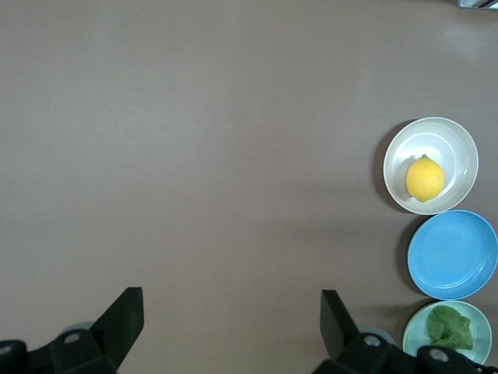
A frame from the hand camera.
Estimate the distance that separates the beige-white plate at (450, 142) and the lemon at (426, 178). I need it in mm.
Roughly 117 millimetres.
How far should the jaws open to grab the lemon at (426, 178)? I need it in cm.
Roughly 7.6 centimetres.
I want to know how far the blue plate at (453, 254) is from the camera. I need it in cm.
Roughly 64.9 centimetres.
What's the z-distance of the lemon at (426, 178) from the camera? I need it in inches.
Roughly 22.5 inches.
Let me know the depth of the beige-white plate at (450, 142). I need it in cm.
Roughly 61.6 centimetres.
